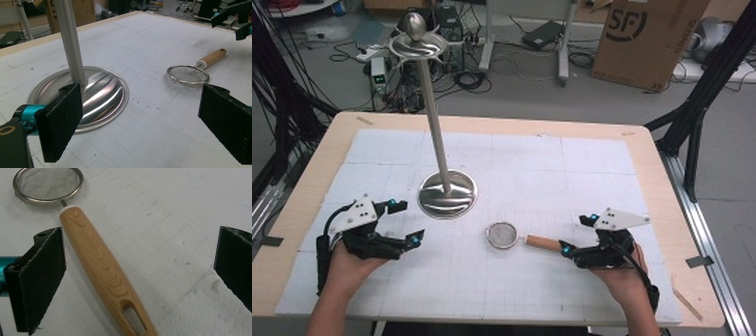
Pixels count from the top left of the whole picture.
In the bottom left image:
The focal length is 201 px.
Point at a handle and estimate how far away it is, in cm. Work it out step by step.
Location: (101, 268)
Opposite edges: (93, 285), (121, 268)
Size in the image = √((121 − 93)² + (285 − 268)²) = 33 px
Real size ≈ 2.2 cm
Distance from the camera = focal length × real size ÷ size in the image = 201 × 2.2 ÷ 33 = 13.4 cm
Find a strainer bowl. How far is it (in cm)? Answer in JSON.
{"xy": [48, 180], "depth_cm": 22.7}
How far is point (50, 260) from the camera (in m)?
0.083
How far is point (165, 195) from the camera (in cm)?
21.1
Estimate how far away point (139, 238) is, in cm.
17.6
